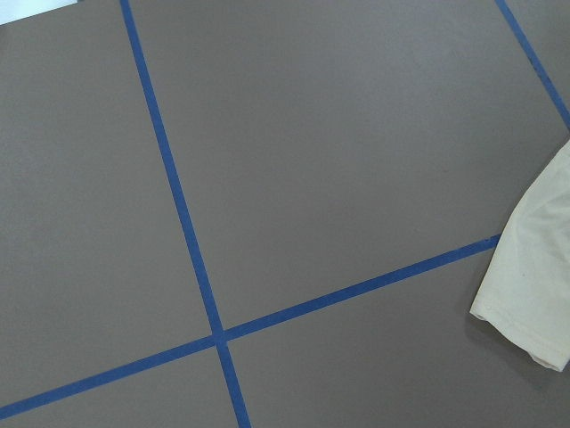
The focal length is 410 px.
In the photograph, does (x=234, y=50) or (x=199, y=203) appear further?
(x=234, y=50)

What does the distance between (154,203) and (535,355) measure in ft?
1.210

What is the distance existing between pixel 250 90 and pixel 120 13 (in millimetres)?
175

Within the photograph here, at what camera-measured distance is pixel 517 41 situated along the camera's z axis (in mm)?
447

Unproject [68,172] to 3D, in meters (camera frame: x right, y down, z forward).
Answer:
(-0.216, -0.044, 0.412)

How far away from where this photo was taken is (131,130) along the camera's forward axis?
42.3cm

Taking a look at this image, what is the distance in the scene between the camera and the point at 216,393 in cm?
35.9

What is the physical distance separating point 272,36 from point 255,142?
126mm

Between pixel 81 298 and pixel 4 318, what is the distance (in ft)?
0.236

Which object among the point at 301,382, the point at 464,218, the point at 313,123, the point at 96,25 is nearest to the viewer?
the point at 301,382

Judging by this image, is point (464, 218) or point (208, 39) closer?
point (464, 218)

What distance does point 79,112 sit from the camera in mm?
428

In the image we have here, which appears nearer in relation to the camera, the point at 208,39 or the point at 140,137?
the point at 140,137

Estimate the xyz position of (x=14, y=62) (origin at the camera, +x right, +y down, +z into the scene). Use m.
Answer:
(-0.292, -0.166, 0.444)

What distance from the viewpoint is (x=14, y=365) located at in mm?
366

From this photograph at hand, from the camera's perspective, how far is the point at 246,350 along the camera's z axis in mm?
369

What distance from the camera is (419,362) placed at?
36.5cm

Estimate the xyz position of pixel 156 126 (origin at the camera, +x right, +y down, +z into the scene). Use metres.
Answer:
(-0.132, -0.092, 0.424)

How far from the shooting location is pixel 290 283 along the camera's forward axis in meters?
0.383

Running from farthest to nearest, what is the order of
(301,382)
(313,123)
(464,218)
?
(313,123)
(464,218)
(301,382)

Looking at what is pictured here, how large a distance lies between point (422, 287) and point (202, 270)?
0.670ft

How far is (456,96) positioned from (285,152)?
188mm

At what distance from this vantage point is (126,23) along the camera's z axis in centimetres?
45.6
